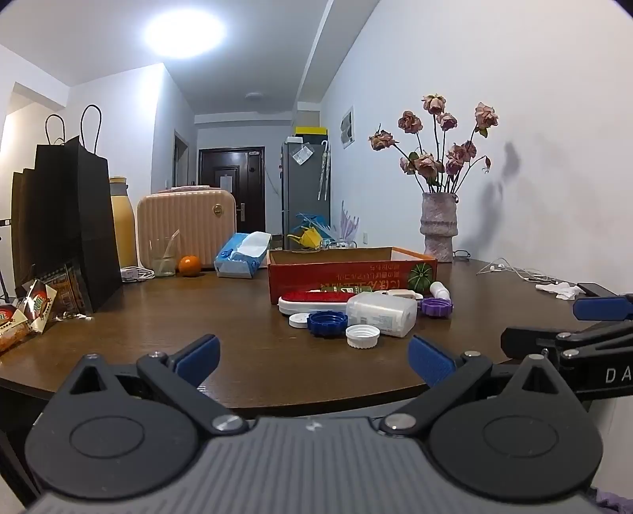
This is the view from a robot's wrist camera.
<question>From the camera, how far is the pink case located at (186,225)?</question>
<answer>79.0cm</answer>
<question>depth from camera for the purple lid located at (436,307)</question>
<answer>41.4cm</answer>
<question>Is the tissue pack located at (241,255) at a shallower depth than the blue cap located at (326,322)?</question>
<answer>Nope</answer>
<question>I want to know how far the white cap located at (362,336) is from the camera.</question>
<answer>33.3cm</answer>
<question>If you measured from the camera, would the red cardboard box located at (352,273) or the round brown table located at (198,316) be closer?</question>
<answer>The round brown table</answer>
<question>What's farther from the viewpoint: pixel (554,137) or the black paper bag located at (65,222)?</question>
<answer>Pixel (554,137)</answer>
